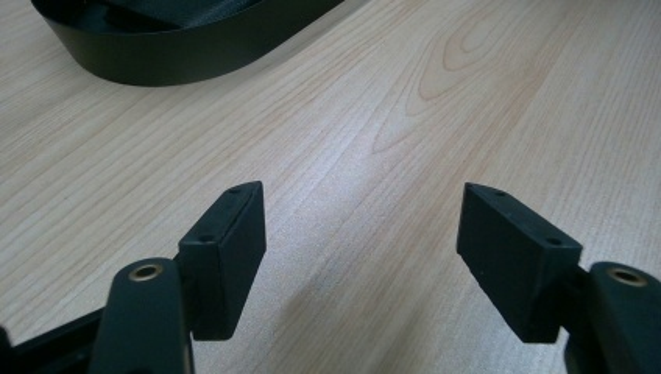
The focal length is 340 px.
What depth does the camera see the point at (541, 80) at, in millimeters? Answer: 185 mm
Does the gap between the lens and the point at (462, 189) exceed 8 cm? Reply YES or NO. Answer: YES
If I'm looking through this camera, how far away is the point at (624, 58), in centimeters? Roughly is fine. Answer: 19 cm
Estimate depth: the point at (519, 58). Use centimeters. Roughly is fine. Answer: 20 cm
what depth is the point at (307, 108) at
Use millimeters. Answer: 176 mm
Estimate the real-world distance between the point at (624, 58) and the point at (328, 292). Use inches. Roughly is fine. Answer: 9 in
